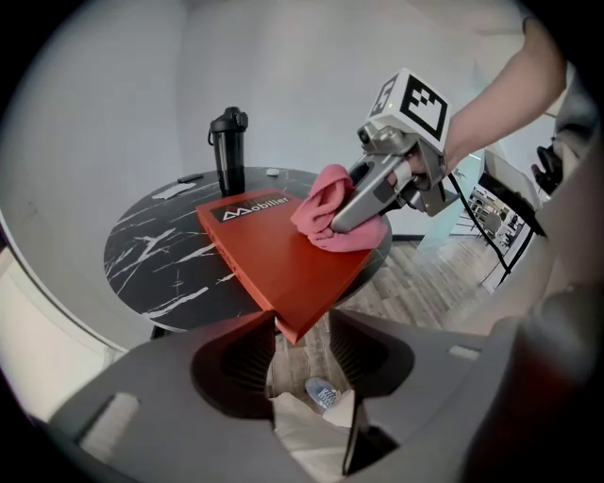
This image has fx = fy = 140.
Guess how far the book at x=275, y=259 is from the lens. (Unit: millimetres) around 142 millimetres
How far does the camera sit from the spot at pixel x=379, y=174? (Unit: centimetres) around 11.8 centimetres
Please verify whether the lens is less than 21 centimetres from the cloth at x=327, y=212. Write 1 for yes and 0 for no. 1
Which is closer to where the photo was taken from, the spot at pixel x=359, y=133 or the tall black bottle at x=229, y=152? the spot at pixel x=359, y=133
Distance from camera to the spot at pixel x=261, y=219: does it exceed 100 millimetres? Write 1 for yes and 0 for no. 1
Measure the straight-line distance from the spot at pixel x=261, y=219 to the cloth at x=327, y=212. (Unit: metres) around 0.101 metres
